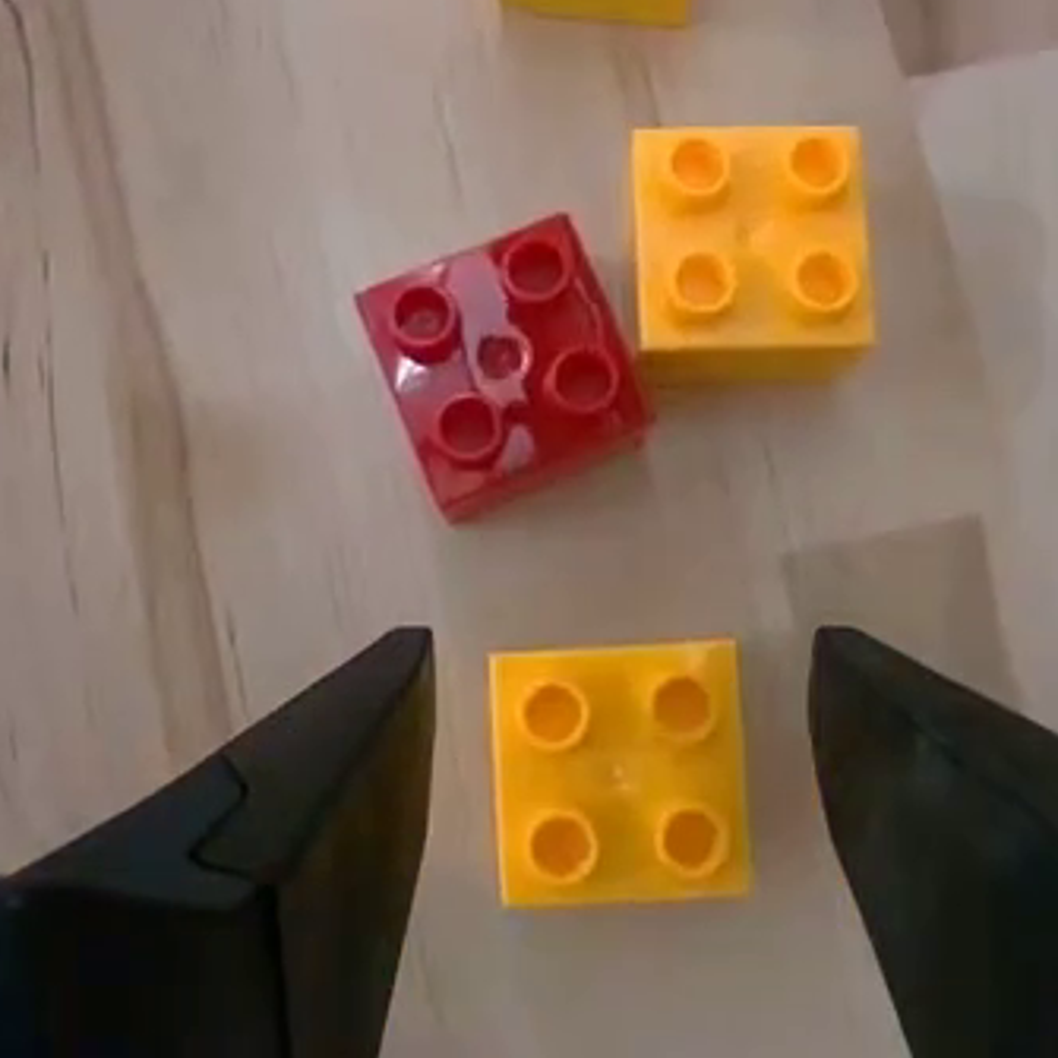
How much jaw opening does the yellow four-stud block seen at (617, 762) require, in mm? 31 mm or so.
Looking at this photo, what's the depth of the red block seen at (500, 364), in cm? Somewhere near 13.6 cm.
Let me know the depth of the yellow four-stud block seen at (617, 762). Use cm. Close to 12.7 cm.
